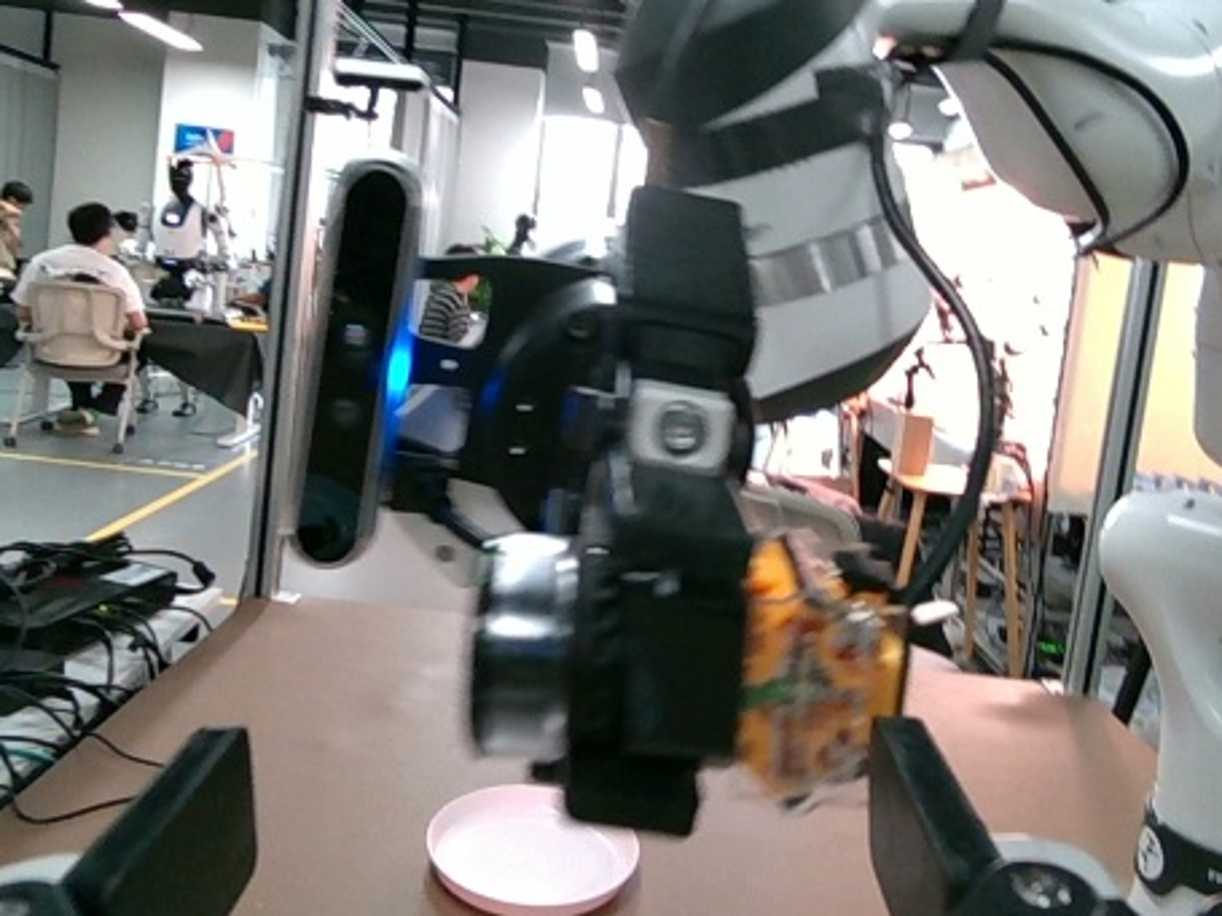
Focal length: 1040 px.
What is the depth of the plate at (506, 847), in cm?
91.1
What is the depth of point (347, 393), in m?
0.27
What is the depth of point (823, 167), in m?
0.35
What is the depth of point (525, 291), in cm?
28.7
